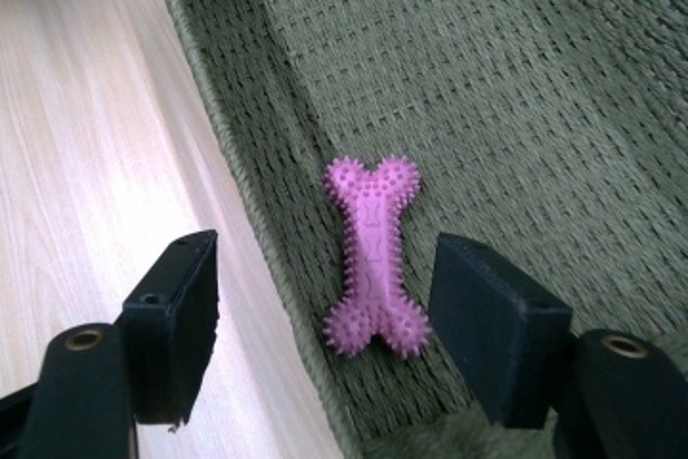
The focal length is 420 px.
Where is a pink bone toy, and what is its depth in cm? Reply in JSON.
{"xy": [375, 259], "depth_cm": 23.1}
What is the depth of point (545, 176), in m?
0.259
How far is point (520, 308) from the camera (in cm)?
6.9
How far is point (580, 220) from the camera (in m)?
0.250
